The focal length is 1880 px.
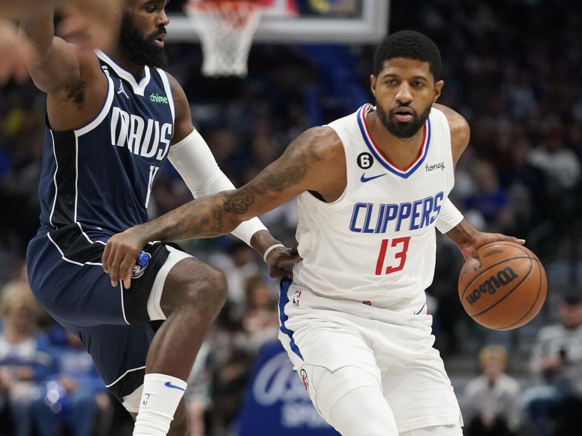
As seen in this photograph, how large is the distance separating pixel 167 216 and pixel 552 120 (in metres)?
22.9

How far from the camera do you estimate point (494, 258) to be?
9.73 m

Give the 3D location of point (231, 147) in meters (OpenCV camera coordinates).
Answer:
(-0.90, -1.05, 28.25)

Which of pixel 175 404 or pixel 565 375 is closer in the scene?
pixel 175 404

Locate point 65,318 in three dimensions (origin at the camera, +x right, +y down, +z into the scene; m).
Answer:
(-1.05, 0.46, 8.71)

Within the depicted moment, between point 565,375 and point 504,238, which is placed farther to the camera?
point 565,375

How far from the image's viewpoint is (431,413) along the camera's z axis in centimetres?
893

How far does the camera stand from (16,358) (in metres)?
19.0

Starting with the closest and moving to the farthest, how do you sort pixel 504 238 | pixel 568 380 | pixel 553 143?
pixel 504 238, pixel 568 380, pixel 553 143

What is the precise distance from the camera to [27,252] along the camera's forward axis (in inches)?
361

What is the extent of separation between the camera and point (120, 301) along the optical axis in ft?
27.0

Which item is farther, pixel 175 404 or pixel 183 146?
pixel 183 146

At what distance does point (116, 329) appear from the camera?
9175 millimetres

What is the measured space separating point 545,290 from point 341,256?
120 centimetres

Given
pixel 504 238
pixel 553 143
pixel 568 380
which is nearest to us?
pixel 504 238

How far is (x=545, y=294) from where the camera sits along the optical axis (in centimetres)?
970

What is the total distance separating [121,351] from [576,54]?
2851 centimetres

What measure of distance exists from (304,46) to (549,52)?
1353 centimetres

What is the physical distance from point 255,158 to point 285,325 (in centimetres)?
1796

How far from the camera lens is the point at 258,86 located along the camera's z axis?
34.6 metres

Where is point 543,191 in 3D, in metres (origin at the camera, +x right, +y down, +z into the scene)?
(3.63, -0.38, 27.05)

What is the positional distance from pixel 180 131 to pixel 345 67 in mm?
15409

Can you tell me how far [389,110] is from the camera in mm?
8847
